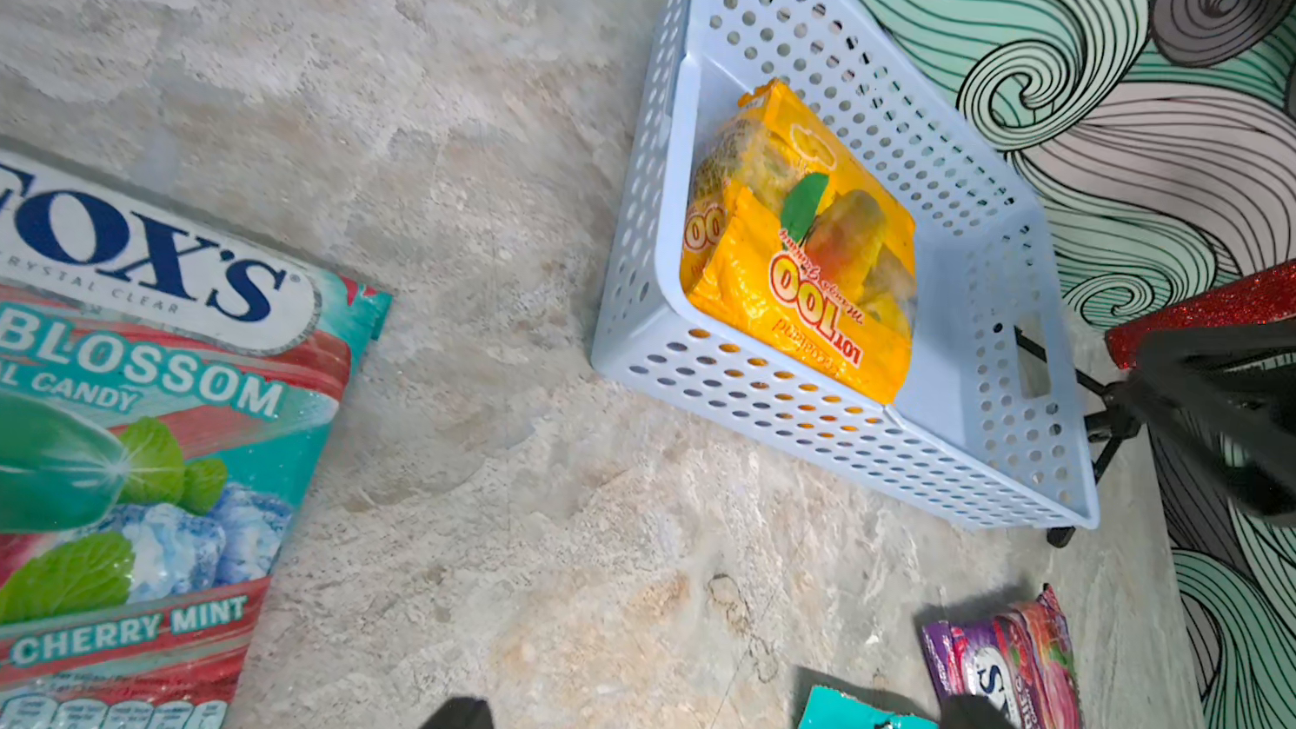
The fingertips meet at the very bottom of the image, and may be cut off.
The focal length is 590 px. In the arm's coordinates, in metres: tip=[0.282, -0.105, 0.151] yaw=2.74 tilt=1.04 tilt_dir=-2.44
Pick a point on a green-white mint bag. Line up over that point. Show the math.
Green-white mint bag: at (70, 447)
Going straight down, the gripper lands at: (457, 693)
Offset right in the image ~ -0.110 m
Offset up in the image ~ 0.055 m
Image right, in the arm's axes = (cos(yaw), sin(yaw)) = (cos(2.74), sin(2.74)) = (-0.920, 0.391)
Image up, in the arm's axes = (-sin(yaw), cos(yaw)) = (-0.391, -0.920)
Move = offset right * image right + offset up * image up = -0.110 * (-0.920, 0.391) + 0.055 * (-0.391, -0.920) = (0.080, -0.094) m
Target = tip + move = (0.282, -0.105) + (0.080, -0.094) = (0.362, -0.199) m
Length of the move = sqrt(0.080**2 + (-0.094)**2) = 0.123 m
Lined up before the move (within 0.02 m)? 0.123 >= 0.02, so no
